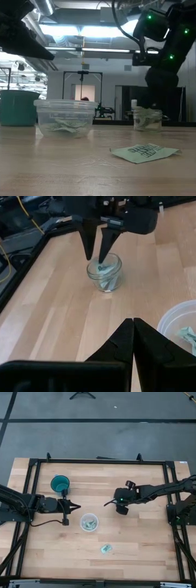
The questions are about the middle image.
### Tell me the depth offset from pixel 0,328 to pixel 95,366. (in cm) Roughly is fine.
-37 cm

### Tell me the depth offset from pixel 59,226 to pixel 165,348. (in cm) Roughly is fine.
-63 cm

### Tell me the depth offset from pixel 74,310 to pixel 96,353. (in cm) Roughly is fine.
-30 cm

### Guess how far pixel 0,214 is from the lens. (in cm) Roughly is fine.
209 cm

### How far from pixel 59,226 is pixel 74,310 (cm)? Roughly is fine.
46 cm

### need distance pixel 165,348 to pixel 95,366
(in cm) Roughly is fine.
4 cm

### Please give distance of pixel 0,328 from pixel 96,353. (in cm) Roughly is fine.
40 cm

